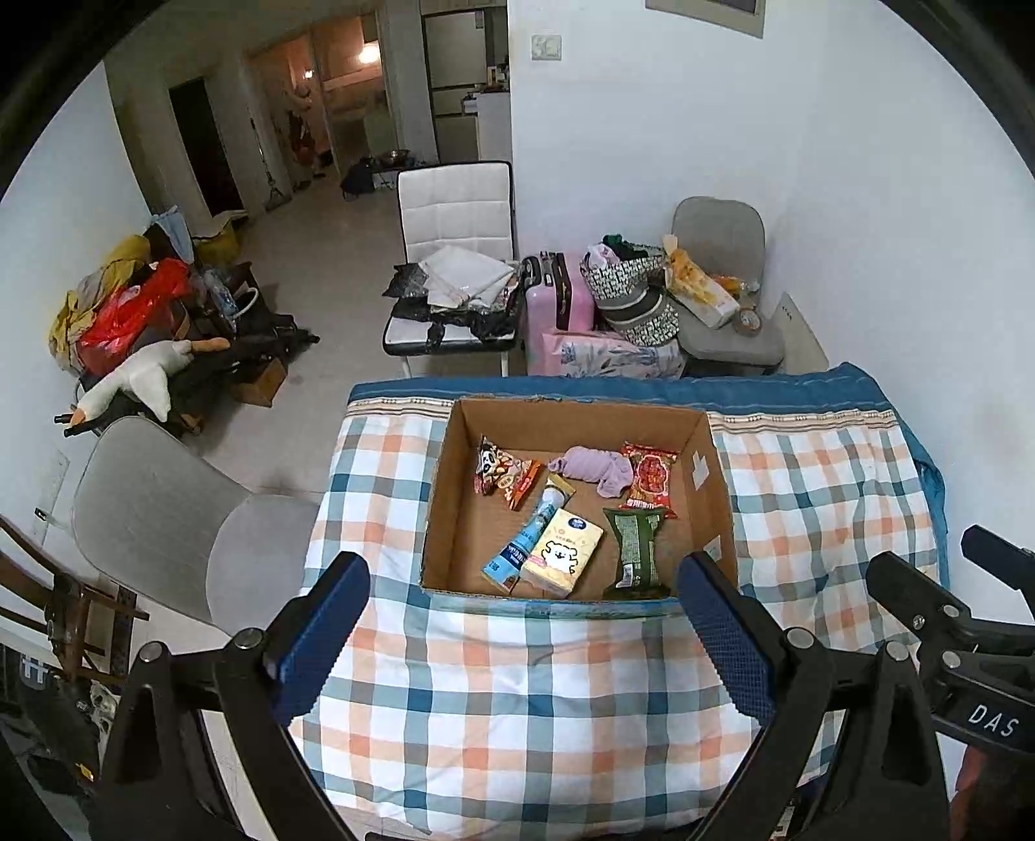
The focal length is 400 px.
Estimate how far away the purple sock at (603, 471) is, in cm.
53.9
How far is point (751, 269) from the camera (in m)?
1.200
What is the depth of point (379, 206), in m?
2.788
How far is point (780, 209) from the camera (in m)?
1.031
